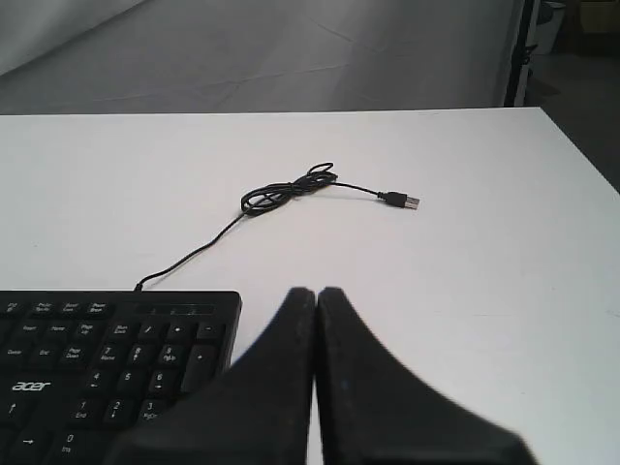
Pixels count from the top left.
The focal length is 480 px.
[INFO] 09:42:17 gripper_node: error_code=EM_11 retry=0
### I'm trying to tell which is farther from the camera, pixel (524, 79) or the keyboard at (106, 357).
pixel (524, 79)

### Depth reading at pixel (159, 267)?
40.5 cm

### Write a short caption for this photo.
Black keyboard and USB cable on a white table

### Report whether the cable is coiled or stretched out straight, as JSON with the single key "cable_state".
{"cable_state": "coiled"}

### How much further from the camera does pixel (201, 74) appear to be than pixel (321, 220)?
67.9 cm

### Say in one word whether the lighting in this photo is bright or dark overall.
Bright

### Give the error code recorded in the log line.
The error code in the log line is EM_11.

